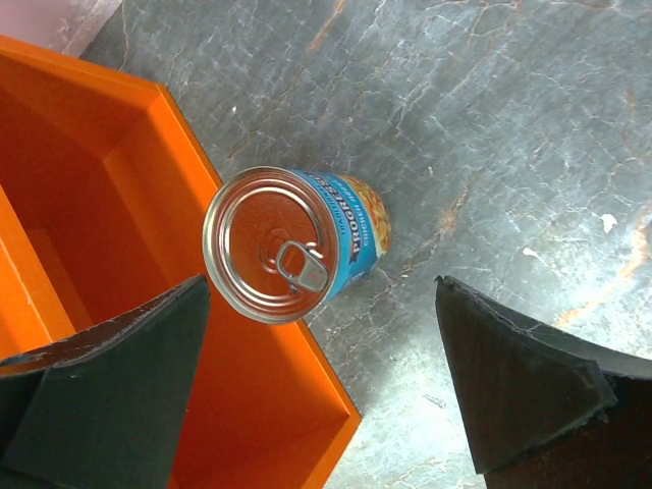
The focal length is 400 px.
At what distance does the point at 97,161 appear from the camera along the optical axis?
39.1 centimetres

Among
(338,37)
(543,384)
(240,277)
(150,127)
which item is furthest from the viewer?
(150,127)

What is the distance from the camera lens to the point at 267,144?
33.2cm

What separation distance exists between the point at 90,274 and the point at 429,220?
0.358m

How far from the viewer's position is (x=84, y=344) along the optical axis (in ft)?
0.280

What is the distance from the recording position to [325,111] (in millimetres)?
308

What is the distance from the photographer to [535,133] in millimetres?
253

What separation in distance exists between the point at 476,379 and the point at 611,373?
4.9 cm

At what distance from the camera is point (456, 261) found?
28.2 cm

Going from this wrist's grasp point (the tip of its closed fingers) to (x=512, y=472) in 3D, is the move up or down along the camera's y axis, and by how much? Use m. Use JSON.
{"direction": "down", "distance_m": 0.036}

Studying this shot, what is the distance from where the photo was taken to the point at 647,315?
0.789ft

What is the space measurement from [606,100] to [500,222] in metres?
0.093

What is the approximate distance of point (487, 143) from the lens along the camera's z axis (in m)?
0.265

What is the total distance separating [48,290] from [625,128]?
327 millimetres

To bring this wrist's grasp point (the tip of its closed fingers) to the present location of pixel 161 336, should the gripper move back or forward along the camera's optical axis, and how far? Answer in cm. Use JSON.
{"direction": "back", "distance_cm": 4.3}

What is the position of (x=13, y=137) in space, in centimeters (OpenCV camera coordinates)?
(-24.0, -8.4, 30.3)

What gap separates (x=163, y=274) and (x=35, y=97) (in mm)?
176

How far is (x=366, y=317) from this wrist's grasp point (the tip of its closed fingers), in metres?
0.173

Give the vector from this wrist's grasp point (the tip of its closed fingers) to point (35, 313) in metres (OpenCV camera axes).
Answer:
(-0.130, 0.014, 0.029)

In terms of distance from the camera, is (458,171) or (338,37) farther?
(338,37)

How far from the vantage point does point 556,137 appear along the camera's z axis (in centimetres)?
24.8

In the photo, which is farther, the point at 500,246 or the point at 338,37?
the point at 338,37

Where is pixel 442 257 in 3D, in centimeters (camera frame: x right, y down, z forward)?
(8.4, 0.8, 28.6)

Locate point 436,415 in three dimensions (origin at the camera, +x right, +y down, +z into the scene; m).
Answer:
(0.084, 0.129, 0.302)

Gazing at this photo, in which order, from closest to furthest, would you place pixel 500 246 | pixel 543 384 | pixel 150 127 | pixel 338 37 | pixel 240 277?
1. pixel 543 384
2. pixel 240 277
3. pixel 500 246
4. pixel 338 37
5. pixel 150 127

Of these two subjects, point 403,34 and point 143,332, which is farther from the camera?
point 403,34

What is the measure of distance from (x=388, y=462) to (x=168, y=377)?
0.888 feet
